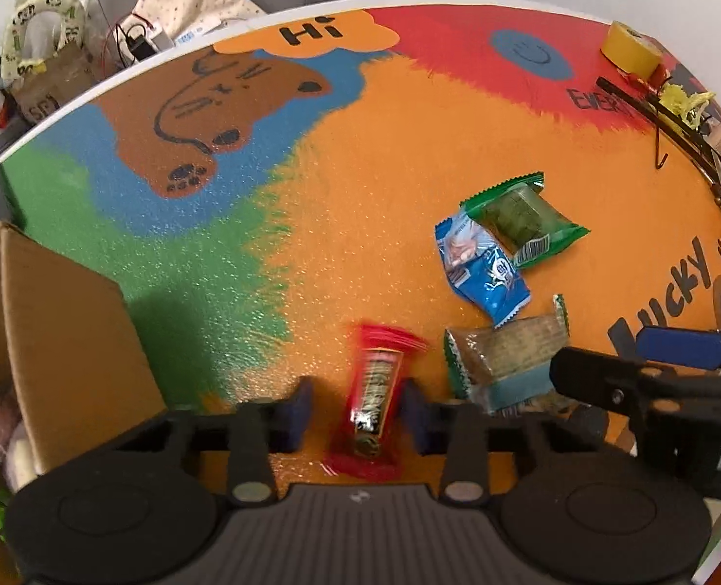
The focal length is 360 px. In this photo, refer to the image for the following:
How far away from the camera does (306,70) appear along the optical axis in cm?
24.7

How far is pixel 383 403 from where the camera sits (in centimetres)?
13.9

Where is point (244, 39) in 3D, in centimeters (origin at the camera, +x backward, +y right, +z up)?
(-26.6, -10.7, 23.8)

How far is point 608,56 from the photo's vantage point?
0.306 meters

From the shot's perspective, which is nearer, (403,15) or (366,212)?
(366,212)

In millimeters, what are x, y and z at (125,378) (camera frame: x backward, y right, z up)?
(-114, -89, -32)

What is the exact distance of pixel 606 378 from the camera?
9.5 cm

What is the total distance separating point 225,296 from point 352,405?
0.299ft

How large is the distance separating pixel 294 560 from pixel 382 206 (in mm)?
187

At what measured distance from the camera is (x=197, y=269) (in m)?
0.187

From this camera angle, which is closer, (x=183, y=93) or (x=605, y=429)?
(x=605, y=429)

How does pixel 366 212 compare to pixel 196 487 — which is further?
pixel 366 212

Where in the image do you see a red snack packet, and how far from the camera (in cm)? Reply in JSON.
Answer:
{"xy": [374, 403], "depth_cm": 13.9}

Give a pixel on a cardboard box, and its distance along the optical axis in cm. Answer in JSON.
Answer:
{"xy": [60, 344], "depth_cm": 8.5}

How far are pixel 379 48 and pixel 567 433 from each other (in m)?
0.311

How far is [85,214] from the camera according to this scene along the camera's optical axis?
197 millimetres

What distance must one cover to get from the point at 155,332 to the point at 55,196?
164 mm

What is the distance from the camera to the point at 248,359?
172mm

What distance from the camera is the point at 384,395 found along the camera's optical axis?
14.1 cm
